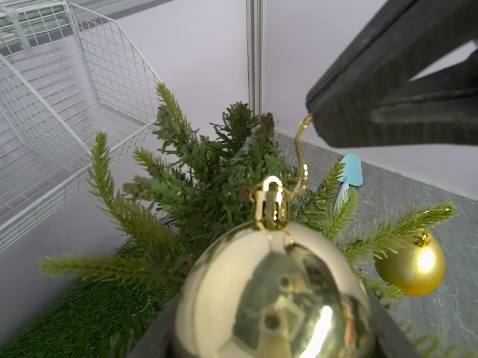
the smooth gold ornament at pixel (273, 331) camera distance	6 cm
the gold bauble at pixel (411, 270) est. width	5 cm
the gold bauble at pixel (411, 270) ↔ the smooth gold ornament at pixel (273, 331) distance	20 cm
